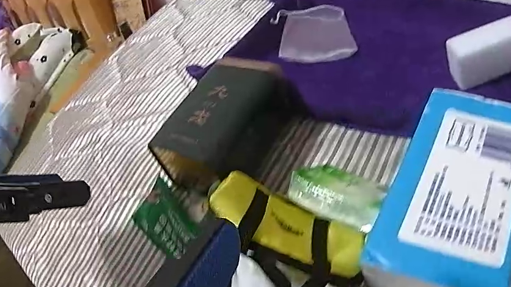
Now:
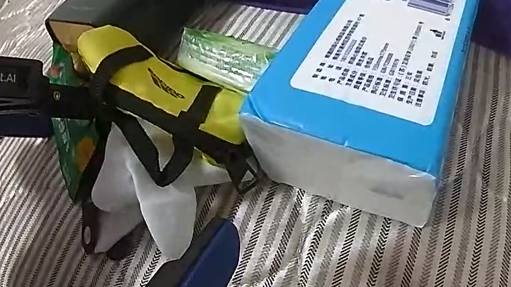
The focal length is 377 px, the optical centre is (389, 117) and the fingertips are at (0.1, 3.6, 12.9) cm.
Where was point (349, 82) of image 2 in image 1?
[442, 235]
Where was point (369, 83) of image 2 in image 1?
[457, 236]
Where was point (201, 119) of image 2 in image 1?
[327, 260]
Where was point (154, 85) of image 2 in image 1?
[282, 231]
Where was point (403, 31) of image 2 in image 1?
[479, 183]
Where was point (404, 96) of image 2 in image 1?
[482, 244]
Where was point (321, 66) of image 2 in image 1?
[420, 220]
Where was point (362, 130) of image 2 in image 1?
[453, 274]
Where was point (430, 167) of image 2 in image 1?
out of view
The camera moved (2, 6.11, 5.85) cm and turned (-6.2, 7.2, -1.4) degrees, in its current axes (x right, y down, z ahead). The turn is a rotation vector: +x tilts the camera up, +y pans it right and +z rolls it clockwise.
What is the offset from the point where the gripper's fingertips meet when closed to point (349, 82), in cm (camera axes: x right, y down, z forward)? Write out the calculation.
In image 1: (442, 235)
Lens distortion: small
With the camera's turn undone = (442, 235) rotated by (6.2, -7.2, 1.4) degrees = (391, 191)
Parallax in y = 191 − 82 = 109 px
Pixels from centre = 191 − 117 = 74 px
Depth = (focal length × move down − pixels from centre × move ahead) ÷ parallax = (377 × 6.11 − 74 × 5.85) ÷ 109 = (2303.47 − 432.9) ÷ 109 = 1870.57 ÷ 109 = 17.2 cm
Right of the camera = (x − centre x) × depth ÷ focal length = (349 − 389) × 17.2 ÷ 377 = -1.8 cm
Down from the camera = (y − centre y) × depth ÷ focal length = (82 − 117) × 17.2 ÷ 377 = -1.6 cm
Offset = (right, down, depth) − fingertips = (-1.8, -1.6, 17.2) − (0.1, 3.6, 12.9) = (-1.9, -5.2, 4.3) cm
Between the fingers? no
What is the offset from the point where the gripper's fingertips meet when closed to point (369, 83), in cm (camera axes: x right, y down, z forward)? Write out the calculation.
In image 1: (457, 236)
Lens distortion: small
With the camera's turn undone = (457, 236) rotated by (6.2, -7.2, 1.4) degrees = (405, 192)
Parallax in y = 192 − 83 = 109 px
Pixels from centre = 192 − 117 = 75 px
Depth = (focal length × move down − pixels from centre × move ahead) ÷ parallax = (377 × 6.11 − 75 × 5.85) ÷ 109 = (2303.47 − 438.75) ÷ 109 = 1864.72 ÷ 109 = 17.1 cm
Right of the camera = (x − centre x) × depth ÷ focal length = (369 − 389) × 17.1 ÷ 377 = -0.9 cm
Down from the camera = (y − centre y) × depth ÷ focal length = (83 − 117) × 17.1 ÷ 377 = -1.5 cm
Offset = (right, down, depth) − fingertips = (-0.9, -1.5, 17.1) − (0.1, 3.6, 12.9) = (-1.0, -5.1, 4.2) cm
Between the fingers? no
